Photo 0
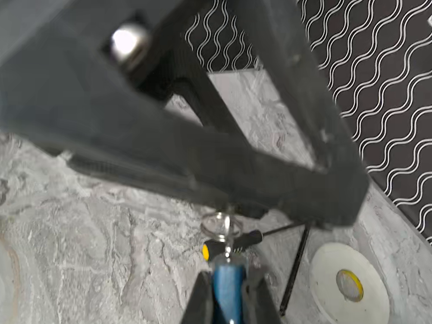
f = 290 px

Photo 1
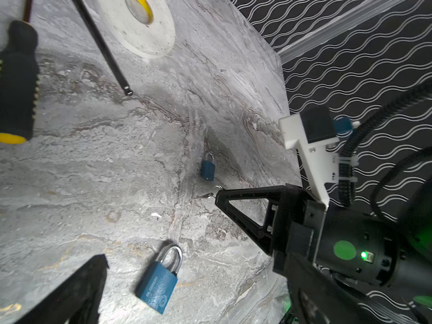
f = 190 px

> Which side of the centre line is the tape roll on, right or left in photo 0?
Right.
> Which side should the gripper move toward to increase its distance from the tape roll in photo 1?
Right.
